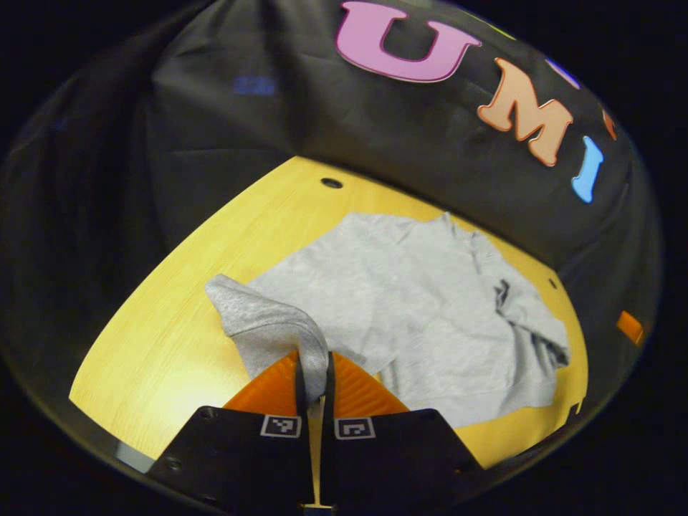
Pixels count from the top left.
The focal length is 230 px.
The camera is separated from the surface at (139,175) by 348 mm.
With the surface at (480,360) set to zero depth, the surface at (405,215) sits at 246 mm.
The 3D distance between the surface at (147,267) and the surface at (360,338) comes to 642 mm.
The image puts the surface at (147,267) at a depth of 484 mm.
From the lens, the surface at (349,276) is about 279 mm away.
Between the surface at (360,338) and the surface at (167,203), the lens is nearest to the surface at (360,338).
